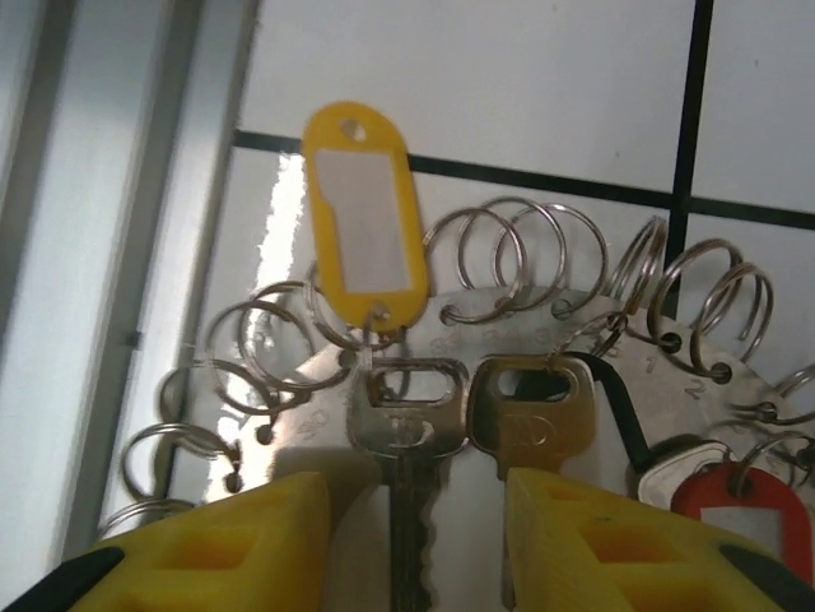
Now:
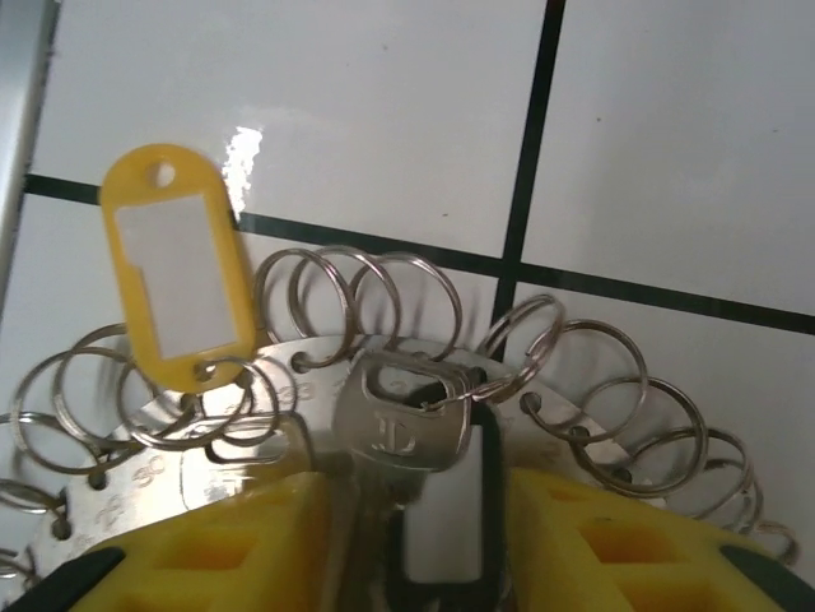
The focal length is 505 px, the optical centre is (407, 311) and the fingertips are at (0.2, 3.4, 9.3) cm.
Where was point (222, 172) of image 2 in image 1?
[405, 137]
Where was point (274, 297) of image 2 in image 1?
[441, 255]
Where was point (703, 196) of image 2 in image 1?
out of view
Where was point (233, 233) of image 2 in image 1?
[413, 192]
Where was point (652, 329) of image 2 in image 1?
[801, 254]
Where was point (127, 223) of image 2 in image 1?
[325, 165]
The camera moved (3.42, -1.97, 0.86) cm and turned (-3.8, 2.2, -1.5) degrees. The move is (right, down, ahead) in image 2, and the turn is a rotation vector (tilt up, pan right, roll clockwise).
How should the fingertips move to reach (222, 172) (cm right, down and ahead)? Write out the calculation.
In image 1: (405, 137)
Lens distortion: small
Corrected for the turn = (405, 137) rotated by (3.8, -2.2, 1.5) degrees = (390, 98)
Disparity in x = 390 - 222 = 168 px
Pixels from centre = 390 - 407 = -17 px
Depth = (focal length * move right - pixels from centre * move ahead) / disparity = (505 * 3.42 - (-17) * 0.86) / 168 = (1727.1 - (-14.62)) / 168 = 1741.72 / 168 = 10.4 cm
Right of the camera = (x - centre x) * depth / focal length = (222 - 407) * 10.4 / 505 = -3.8 cm
Down from the camera = (y - centre y) * depth / focal length = (172 - 311) * 10.4 / 505 = -2.9 cm
From the fingertips = (right, down, depth) - fingertips = (-3.8, -2.9, 10.4) - (0.2, 3.4, 9.3) = (-4.0, -6.3, 1.1) cm
If I closed now, would that point be between the fingertips? no
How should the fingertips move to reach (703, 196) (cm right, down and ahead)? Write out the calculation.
In image 1: out of view, so can't triangulate
Estimated depth: about 10.1 cm
Right of the camera = (x - centre x) * depth / focal length = (703 - 407) * 10.1 / 505 = 5.9 cm
Down from the camera = (y - centre y) * depth / focal length = (196 - 311) * 10.1 / 505 = -2.3 cm
From the fingertips = (right, down, depth) - fingertips = (5.9, -2.3, 10.1) - (0.2, 3.4, 9.3) = (5.7, -5.7, 0.8) cm
If I closed now, would that point be between the fingertips? no
